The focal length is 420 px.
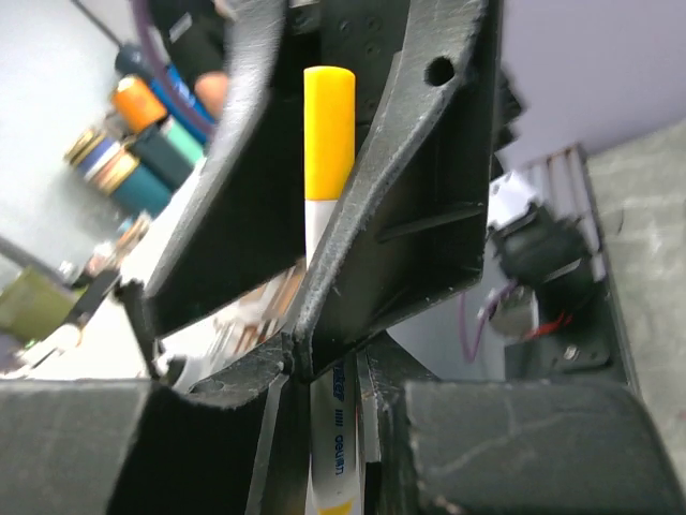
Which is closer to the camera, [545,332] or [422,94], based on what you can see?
[422,94]

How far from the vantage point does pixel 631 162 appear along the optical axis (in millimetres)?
589

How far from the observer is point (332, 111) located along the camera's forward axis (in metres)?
0.10

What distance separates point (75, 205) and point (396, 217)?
276.7 cm

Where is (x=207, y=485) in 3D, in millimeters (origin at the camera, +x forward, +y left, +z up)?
(45, 15, -25)

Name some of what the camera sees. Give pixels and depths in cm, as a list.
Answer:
- yellow cap [328, 129]: 9.7 cm

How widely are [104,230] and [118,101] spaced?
762 mm

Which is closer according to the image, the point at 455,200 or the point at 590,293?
the point at 455,200

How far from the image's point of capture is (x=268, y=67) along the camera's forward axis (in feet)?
0.42

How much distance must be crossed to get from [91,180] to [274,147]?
103.38 inches

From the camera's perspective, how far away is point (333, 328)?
9.8 centimetres

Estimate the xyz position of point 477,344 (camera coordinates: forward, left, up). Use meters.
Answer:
(0.555, -0.167, -0.118)

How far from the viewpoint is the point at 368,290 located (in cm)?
10.3

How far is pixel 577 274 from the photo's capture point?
1.444ft

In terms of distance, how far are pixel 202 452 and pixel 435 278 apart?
0.307 ft

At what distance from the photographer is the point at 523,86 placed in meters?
0.62

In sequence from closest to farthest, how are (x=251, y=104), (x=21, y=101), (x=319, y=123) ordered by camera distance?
(x=319, y=123), (x=251, y=104), (x=21, y=101)

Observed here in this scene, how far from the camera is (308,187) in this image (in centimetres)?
10.0
